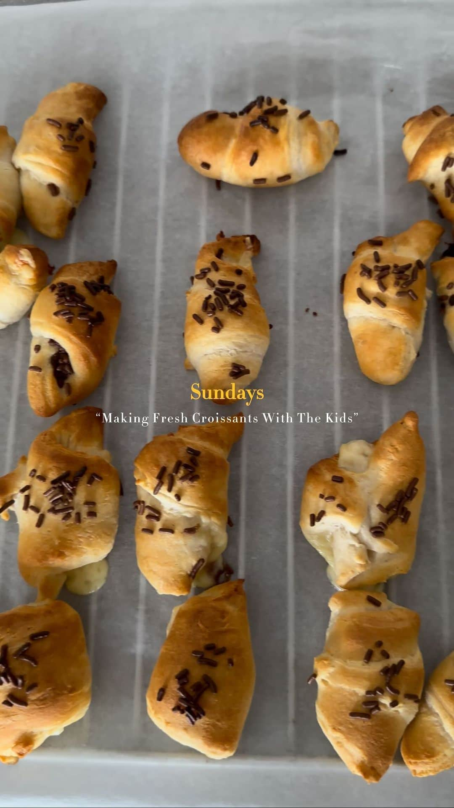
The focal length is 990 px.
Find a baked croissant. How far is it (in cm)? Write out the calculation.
Location: (368, 680)
Edge pixels: (364, 779), (371, 593)
Apparent size = sqrt((371 - 364)**2 + (779 - 593)**2) = 186 px
Real size ~ 9.2 cm
Distance = focal length * real size / apparent size = 990 * 9.2 / 186 = 49.0 cm
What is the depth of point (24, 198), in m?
0.59
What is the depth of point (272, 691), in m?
0.51
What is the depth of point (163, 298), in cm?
58.0
